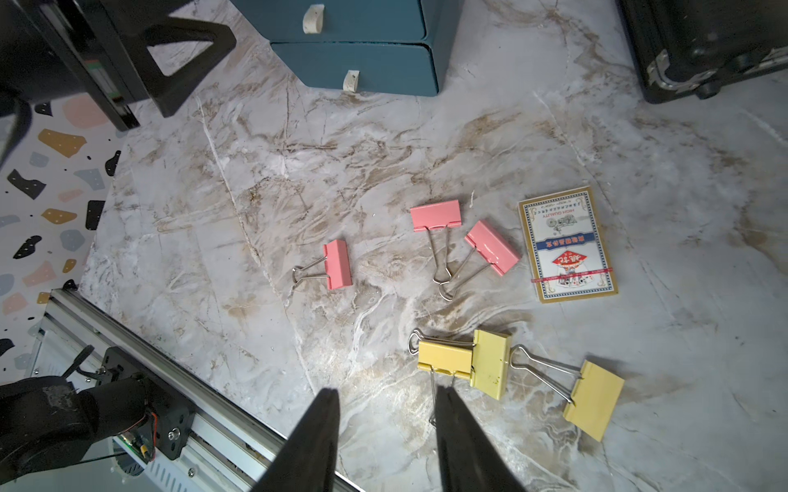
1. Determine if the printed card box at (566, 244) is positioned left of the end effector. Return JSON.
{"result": false}
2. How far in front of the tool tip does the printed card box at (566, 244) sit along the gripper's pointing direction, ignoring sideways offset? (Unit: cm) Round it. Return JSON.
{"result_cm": 15}
